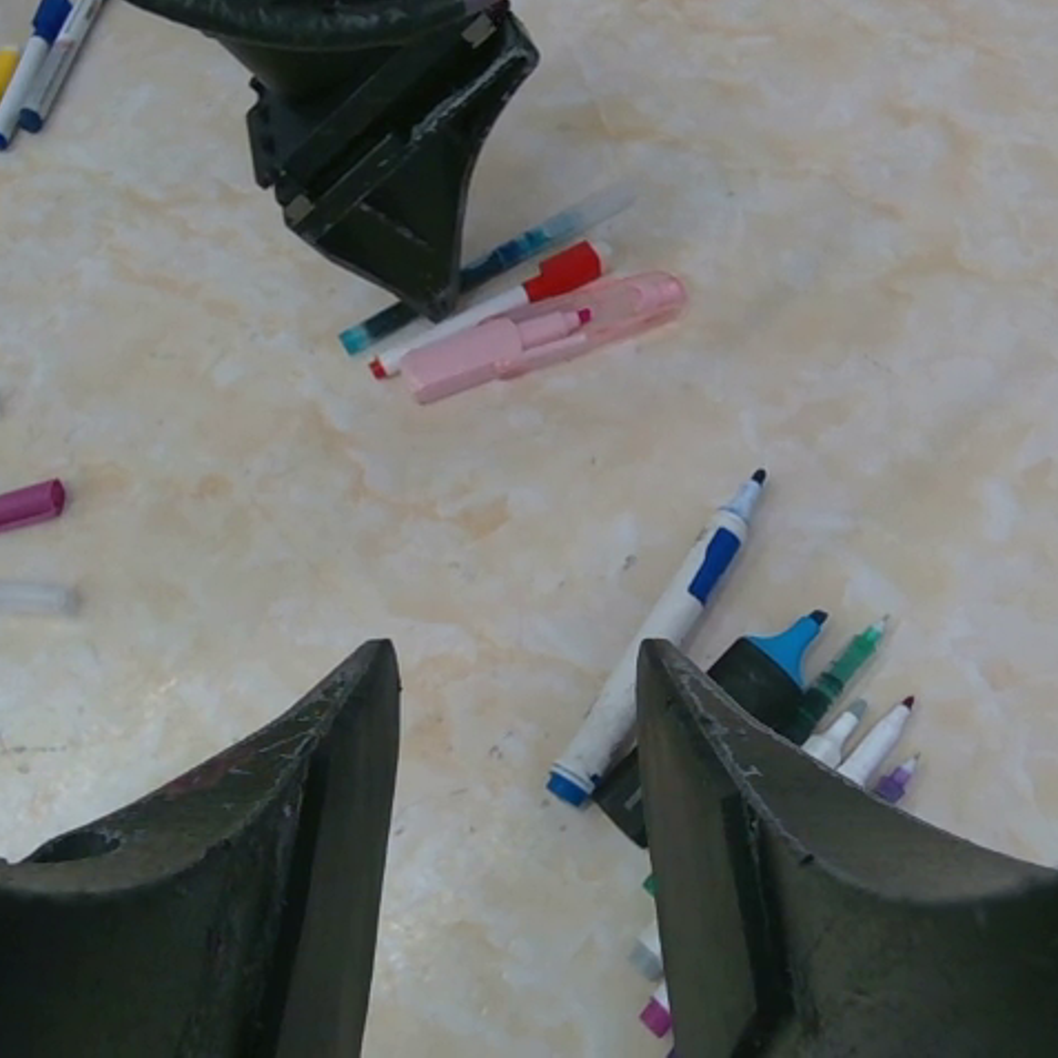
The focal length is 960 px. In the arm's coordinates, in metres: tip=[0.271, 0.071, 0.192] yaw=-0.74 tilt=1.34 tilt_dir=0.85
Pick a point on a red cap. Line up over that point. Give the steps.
Red cap: at (573, 269)
Spot straight below the gripper: (573, 851)
Gap right in the picture ~ 0.005 m
Gap up in the picture ~ 0.229 m
Picture right, in the arm's axes = (cos(yaw), sin(yaw)) = (cos(-0.74), sin(-0.74)) = (0.738, -0.674)
Picture up, in the arm's axes = (-sin(yaw), cos(yaw)) = (0.674, 0.738)
Move = gap right * picture right + gap up * picture up = 0.005 * (0.738, -0.674) + 0.229 * (0.674, 0.738) = (0.158, 0.166) m
Target = tip + move = (0.271, 0.071) + (0.158, 0.166) = (0.429, 0.237) m
Distance to move = sqrt(0.158**2 + 0.166**2) = 0.229 m
Already lined up (within 0.02 m)? 0.229 >= 0.02, so no
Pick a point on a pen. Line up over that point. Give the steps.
Pen: at (677, 613)
Spot straight below the gripper: (573, 851)
Gap right in the picture ~ 0.037 m
Gap up in the picture ~ 0.075 m
Picture right, in the arm's axes = (cos(yaw), sin(yaw)) = (cos(-0.74), sin(-0.74)) = (0.738, -0.674)
Picture up, in the arm's axes = (-sin(yaw), cos(yaw)) = (0.674, 0.738)
Move = gap right * picture right + gap up * picture up = 0.037 * (0.738, -0.674) + 0.075 * (0.674, 0.738) = (0.078, 0.030) m
Target = tip + move = (0.271, 0.071) + (0.078, 0.030) = (0.349, 0.101) m
Distance to move = sqrt(0.078**2 + 0.030**2) = 0.084 m
Already lined up (within 0.02 m)? 0.084 >= 0.02, so no
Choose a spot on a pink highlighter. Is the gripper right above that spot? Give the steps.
Pink highlighter: at (560, 327)
Spot straight below the gripper: (573, 851)
Gap right in the picture ~ -0.001 m
Gap up in the picture ~ 0.202 m
Picture right, in the arm's axes = (cos(yaw), sin(yaw)) = (cos(-0.74), sin(-0.74)) = (0.738, -0.674)
Picture up, in the arm's axes = (-sin(yaw), cos(yaw)) = (0.674, 0.738)
Move = gap right * picture right + gap up * picture up = -0.001 * (0.738, -0.674) + 0.202 * (0.674, 0.738) = (0.135, 0.150) m
Target = tip + move = (0.271, 0.071) + (0.135, 0.150) = (0.406, 0.221) m
Distance to move = sqrt(0.135**2 + 0.150**2) = 0.202 m
Lined up (within 0.02 m)? 0.202 >= 0.02, so no
